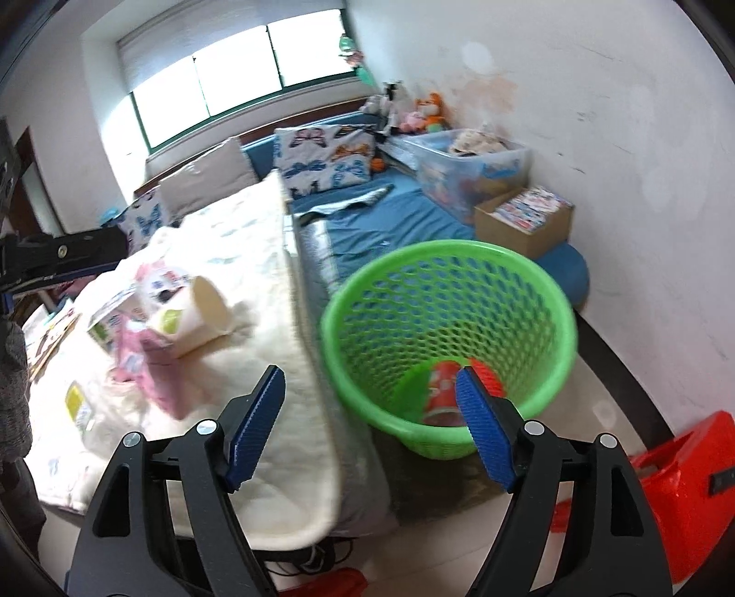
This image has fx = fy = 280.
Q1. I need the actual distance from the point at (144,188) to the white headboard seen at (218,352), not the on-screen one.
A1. No white headboard in view, so I can't say.

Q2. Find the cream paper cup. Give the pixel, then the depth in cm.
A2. (202,316), 22.2 cm

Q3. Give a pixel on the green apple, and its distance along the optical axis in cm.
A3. This image doesn't seem to have a green apple in it.

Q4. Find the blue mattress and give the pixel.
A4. (390,220)

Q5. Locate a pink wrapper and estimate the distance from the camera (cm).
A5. (138,368), 20.8 cm

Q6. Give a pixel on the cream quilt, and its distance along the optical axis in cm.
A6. (257,285), 32.4 cm

